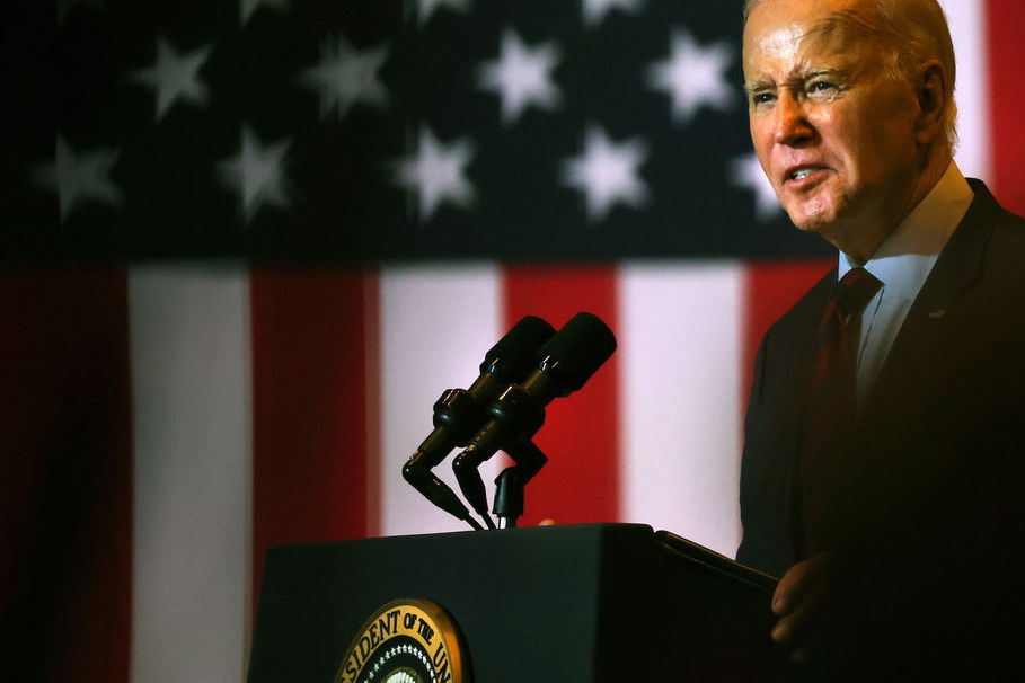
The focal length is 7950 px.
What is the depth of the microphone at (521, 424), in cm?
663.7
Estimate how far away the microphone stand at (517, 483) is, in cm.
664.3
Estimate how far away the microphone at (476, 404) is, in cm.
663.2
